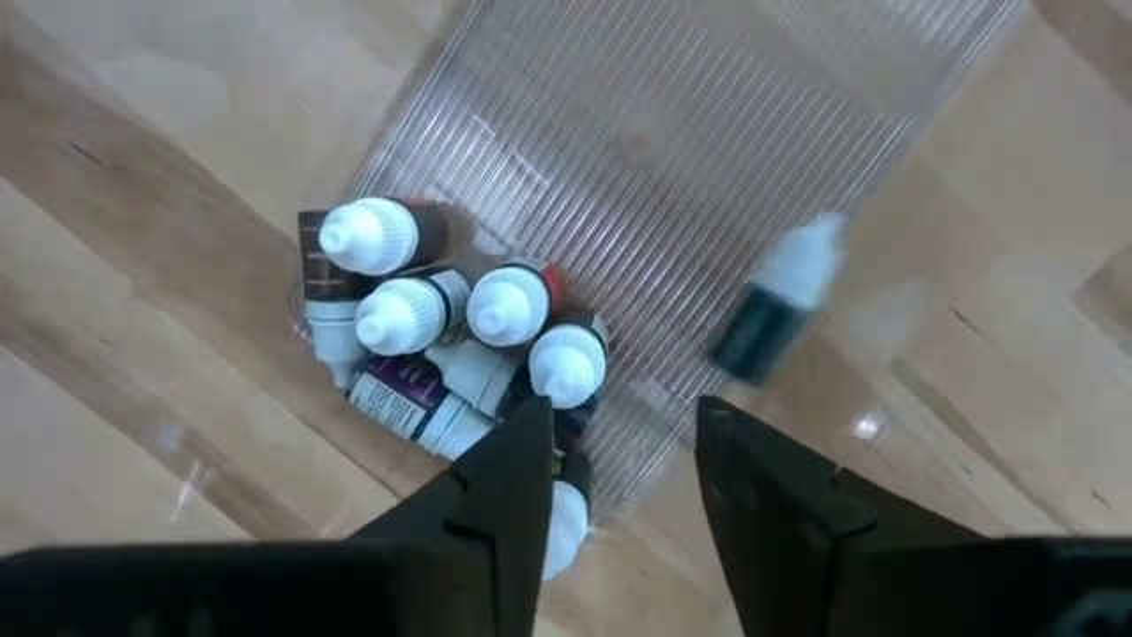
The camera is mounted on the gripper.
Is the width of the cap located at column 508, row 306 under 30 millimeters?
Yes.
In which direction, left or right, would the small bottle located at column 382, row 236 need to slide to be horizontally centred in this wrist-camera image?
Right.
Relative to the cap located at column 508, row 306, where is the small bottle located at column 382, row 236 along the camera's left/right, up/down and forward/back axes? (in mm)
29 millimeters to the left; 16 millimeters up; 5 millimeters forward.
